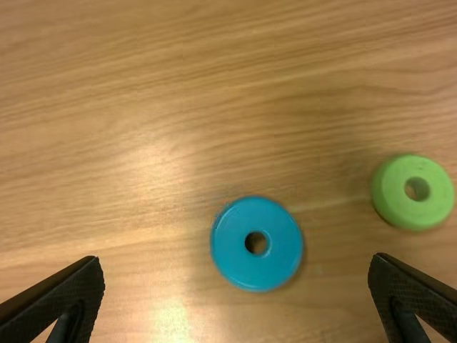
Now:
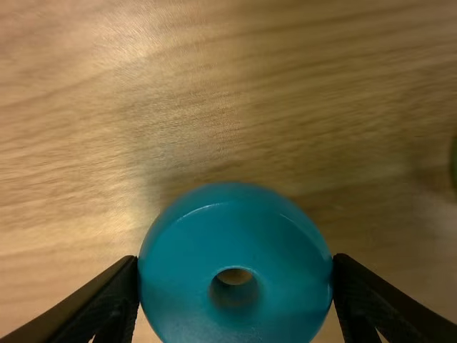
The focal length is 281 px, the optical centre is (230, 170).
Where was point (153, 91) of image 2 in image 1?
[220, 160]
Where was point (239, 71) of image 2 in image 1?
[260, 152]
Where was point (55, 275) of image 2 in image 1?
[154, 257]
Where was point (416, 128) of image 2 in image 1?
[348, 180]
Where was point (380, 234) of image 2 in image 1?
[338, 236]
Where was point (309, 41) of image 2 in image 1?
[291, 140]
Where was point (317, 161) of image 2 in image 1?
[300, 194]
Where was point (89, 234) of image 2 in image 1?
[178, 232]
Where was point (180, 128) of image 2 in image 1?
[232, 177]
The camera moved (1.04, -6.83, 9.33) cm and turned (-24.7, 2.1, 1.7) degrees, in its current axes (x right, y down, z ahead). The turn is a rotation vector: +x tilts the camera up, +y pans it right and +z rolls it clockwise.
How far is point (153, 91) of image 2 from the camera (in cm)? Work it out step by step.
Match in image 1: (220, 160)
Lens distortion: small
Without the rotation = (220, 160) rotated by (24.7, -2.1, -1.7) degrees = (205, 29)
Parallax in y = 29 - 91 = -62 px
Pixels from centre = 29 - 170 = -141 px
Depth = (focal length × move down - pixels from centre × move ahead) / parallax = (281 × (-6.83) - (-141) × 9.33) / (-62) = (-1919.23 - (-1315.53)) / (-62) = -603.7 / (-62) = 9.7 cm
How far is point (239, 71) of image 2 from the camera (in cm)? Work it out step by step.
Match in image 1: (260, 152)
Lens distortion: small
Without the rotation = (260, 152) rotated by (24.7, -2.1, -1.7) degrees = (250, 18)
Parallax in y = 18 - 71 = -53 px
Pixels from centre = 18 - 170 = -152 px
Depth = (focal length × move down - pixels from centre × move ahead) / parallax = (281 × (-6.83) - (-152) × 9.33) / (-53) = (-1919.23 - (-1418.16)) / (-53) = -501.07 / (-53) = 9.5 cm
